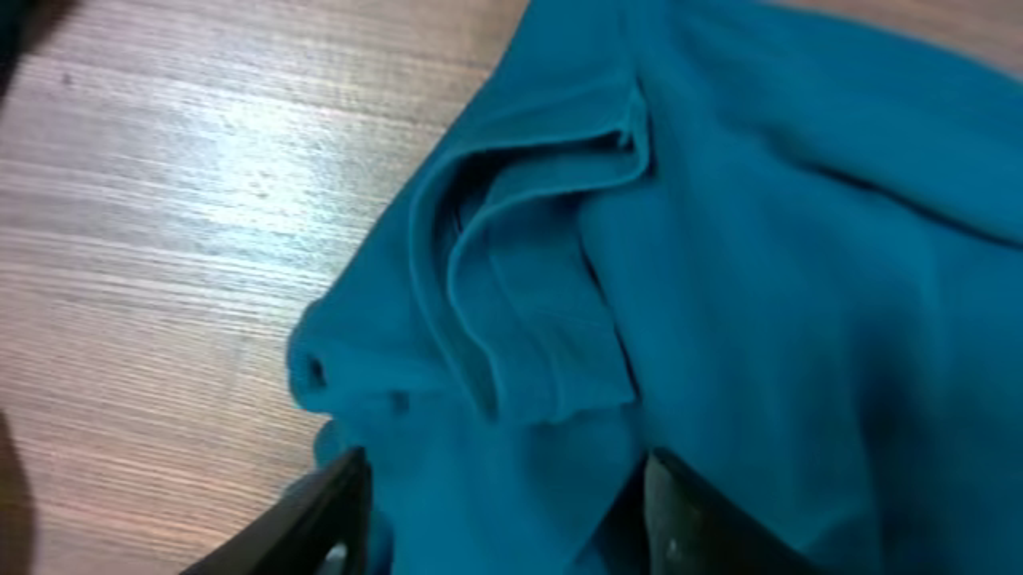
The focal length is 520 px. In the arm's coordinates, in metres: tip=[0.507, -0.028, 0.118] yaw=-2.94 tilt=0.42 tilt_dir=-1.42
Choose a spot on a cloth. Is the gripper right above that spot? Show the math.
Cloth: at (688, 262)
Going straight down, the gripper lands at: (503, 377)
Offset right in the picture ≈ 0.070 m
Offset up in the picture ≈ 0.041 m
Picture right, in the arm's axes = (cos(yaw), sin(yaw)) = (cos(-2.94), sin(-2.94)) = (-0.980, -0.200)
Picture up, in the arm's axes = (-sin(yaw), cos(yaw)) = (0.200, -0.980)
Move = offset right × picture right + offset up × picture up = 0.070 × (-0.980, -0.200) + 0.041 × (0.200, -0.980) = (-0.060, -0.054) m
Goal = tip + move = (0.507, -0.028) + (-0.060, -0.054) = (0.447, -0.082) m
Length of the move = √((-0.060)² + (-0.054)²) = 0.081 m
Lined up (within 0.02 m)? 0.081 ≥ 0.02, so no
